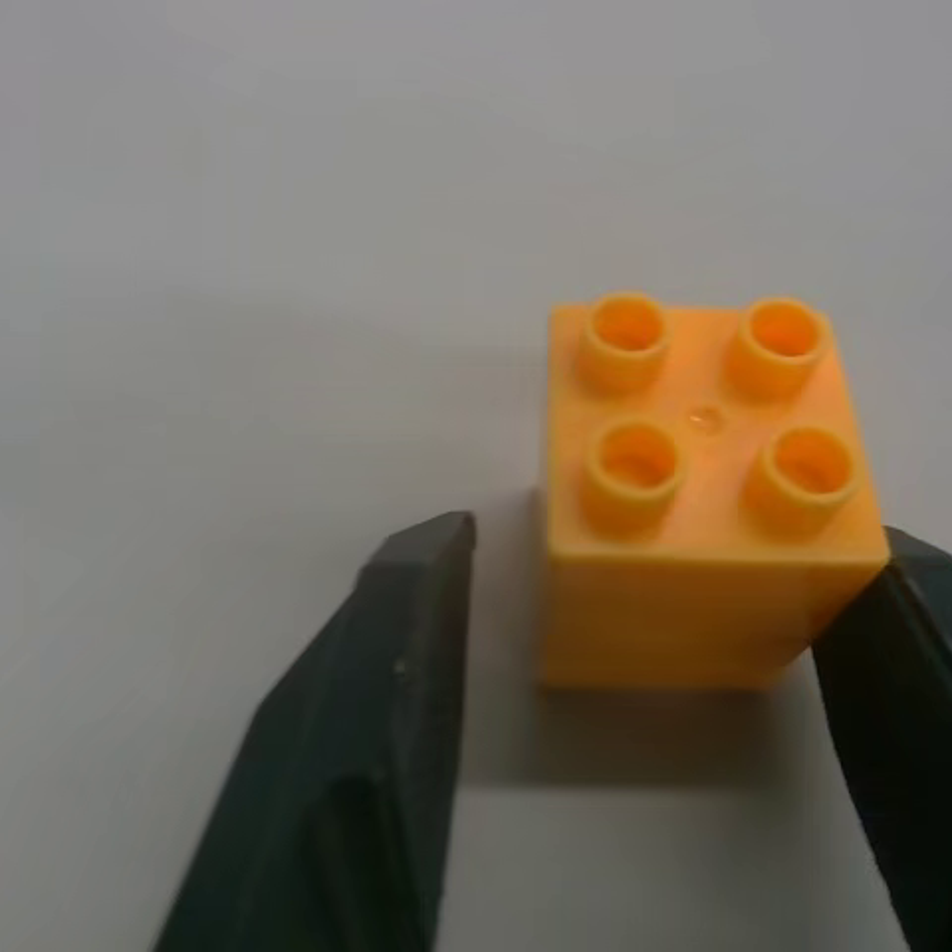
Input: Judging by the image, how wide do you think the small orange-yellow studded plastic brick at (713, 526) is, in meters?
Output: approximately 0.033 meters
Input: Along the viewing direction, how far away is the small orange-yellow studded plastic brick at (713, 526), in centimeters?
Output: approximately 7.4 centimeters
